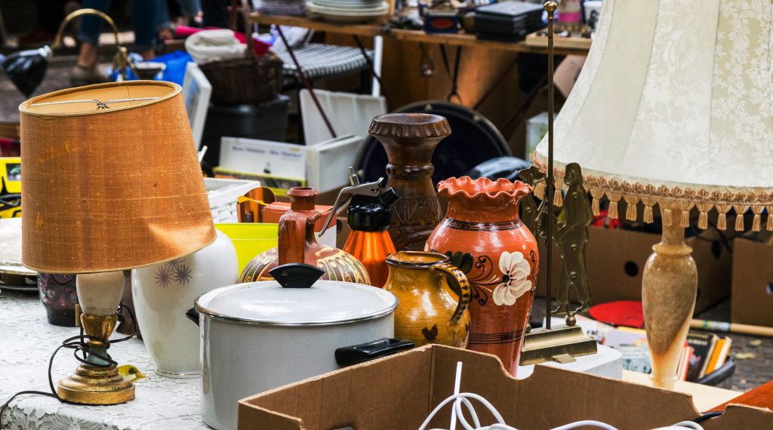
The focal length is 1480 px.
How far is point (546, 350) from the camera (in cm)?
203.7
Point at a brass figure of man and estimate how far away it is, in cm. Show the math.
Pixel: (573, 243)
Opposite edges: (571, 316), (574, 163)
Size in the image = √((574 - 571)² + (316 - 163)²) = 153 px
Real size ≈ 20.9 cm
Distance from the camera = focal length · real size / size in the image = 1480 · 20.9 / 153 = 202.2 cm
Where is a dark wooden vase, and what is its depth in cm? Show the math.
Pixel: (411, 173)
Opposite edges: (408, 113), (414, 250)
Size in the image = √((414 - 408)² + (250 - 113)²) = 137 px
Real size ≈ 19.0 cm
Distance from the camera = focal length · real size / size in the image = 1480 · 19.0 / 137 = 205.3 cm
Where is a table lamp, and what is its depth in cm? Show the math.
Pixel: (107, 201)
Opposite edges: (93, 403), (117, 84)
Size in the image = √((117 - 93)² + (403 - 84)²) = 320 px
Real size ≈ 38.9 cm
Distance from the camera = focal length · real size / size in the image = 1480 · 38.9 / 320 = 179.9 cm
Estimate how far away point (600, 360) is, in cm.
204.8
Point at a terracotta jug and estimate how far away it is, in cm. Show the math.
Pixel: (490, 260)
Opposite edges: (475, 179), (513, 374)
Size in the image = √((513 - 475)² + (374 - 179)²) = 199 px
Real size ≈ 25.6 cm
Distance from the camera = focal length · real size / size in the image = 1480 · 25.6 / 199 = 190.4 cm
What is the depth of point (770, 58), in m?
2.038
